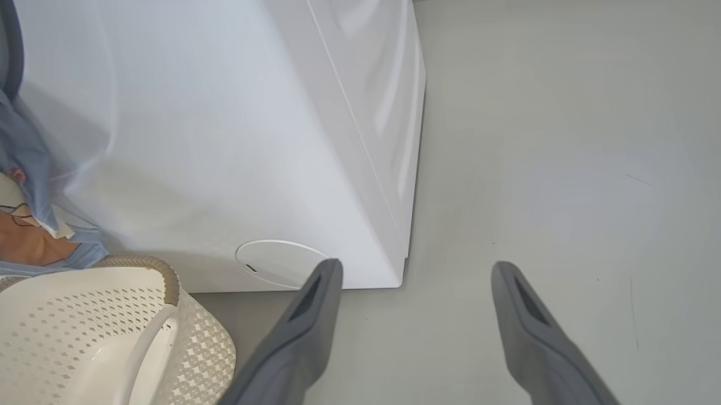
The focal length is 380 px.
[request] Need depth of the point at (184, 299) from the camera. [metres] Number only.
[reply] 0.363
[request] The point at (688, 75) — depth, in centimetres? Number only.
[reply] 46.9
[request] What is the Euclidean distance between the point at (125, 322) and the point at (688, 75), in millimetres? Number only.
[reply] 822
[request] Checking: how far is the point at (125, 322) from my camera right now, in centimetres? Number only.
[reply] 50.1
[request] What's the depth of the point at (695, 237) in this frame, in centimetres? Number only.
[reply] 34.2
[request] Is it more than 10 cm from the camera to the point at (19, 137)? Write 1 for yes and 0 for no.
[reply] 1
